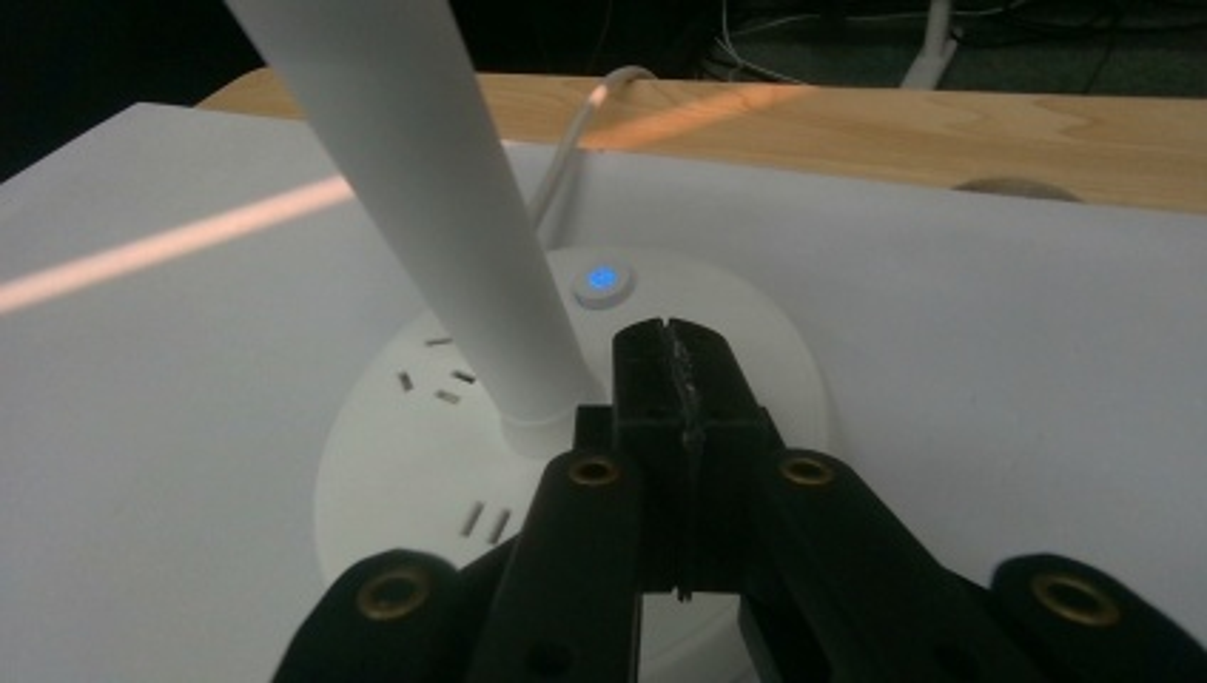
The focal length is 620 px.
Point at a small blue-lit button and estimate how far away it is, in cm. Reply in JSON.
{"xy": [604, 280], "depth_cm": 16.1}
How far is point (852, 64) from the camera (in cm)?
138.1
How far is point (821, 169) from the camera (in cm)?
26.1
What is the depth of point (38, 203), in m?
0.366
